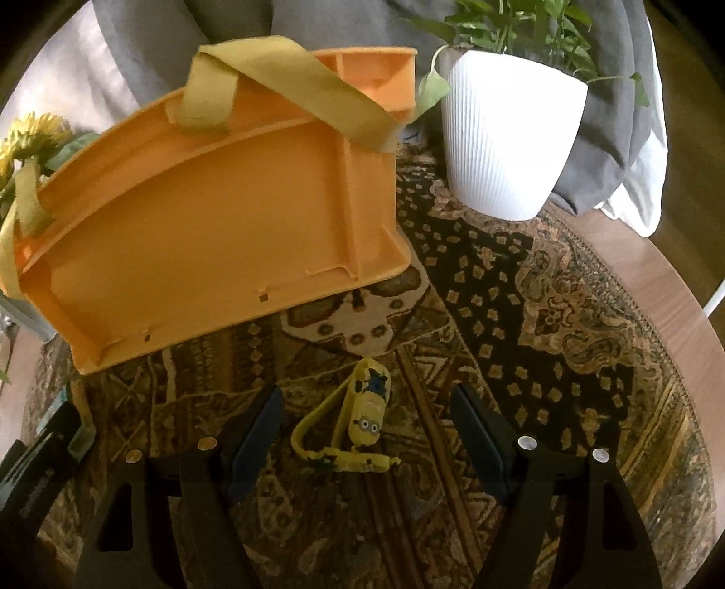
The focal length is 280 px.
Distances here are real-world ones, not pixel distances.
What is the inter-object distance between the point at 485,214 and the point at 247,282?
219 millimetres

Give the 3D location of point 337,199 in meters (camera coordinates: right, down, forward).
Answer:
(-0.016, -0.059, 0.138)

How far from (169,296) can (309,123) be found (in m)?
0.130

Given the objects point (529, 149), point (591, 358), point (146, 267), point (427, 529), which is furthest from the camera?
point (529, 149)

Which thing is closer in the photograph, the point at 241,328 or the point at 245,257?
the point at 245,257

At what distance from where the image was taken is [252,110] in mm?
79

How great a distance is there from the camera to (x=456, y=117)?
0.612 ft

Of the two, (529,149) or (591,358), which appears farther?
(529,149)

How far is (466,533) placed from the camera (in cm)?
9.3

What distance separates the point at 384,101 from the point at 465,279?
0.131m

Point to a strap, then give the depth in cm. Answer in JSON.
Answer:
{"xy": [362, 423], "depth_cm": 11.0}

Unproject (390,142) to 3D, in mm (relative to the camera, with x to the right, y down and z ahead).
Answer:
(11, -83, 119)

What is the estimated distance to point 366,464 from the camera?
3.97 inches

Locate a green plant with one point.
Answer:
[541, 27]

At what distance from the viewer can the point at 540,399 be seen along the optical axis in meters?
0.131

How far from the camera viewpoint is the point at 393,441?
0.413 feet

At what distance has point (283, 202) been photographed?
0.129 m

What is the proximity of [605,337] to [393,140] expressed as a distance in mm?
195

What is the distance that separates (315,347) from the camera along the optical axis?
0.161 m
